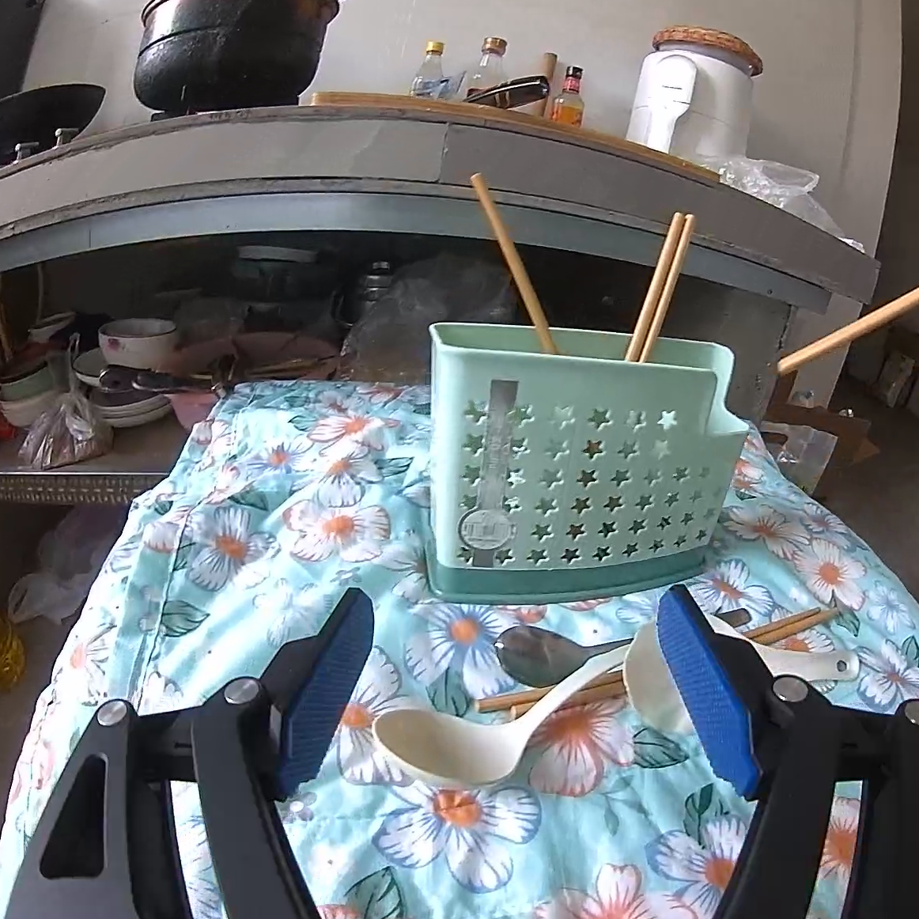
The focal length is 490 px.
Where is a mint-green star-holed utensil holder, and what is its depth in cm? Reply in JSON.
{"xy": [579, 475], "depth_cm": 23.6}
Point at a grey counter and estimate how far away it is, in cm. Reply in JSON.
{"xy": [435, 152], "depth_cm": 33.9}
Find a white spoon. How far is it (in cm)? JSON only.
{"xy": [452, 747], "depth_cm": 17.7}
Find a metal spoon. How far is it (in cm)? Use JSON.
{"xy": [538, 648], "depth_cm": 23.5}
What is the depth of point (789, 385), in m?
1.243
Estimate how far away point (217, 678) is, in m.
0.182
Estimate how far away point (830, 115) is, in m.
0.857
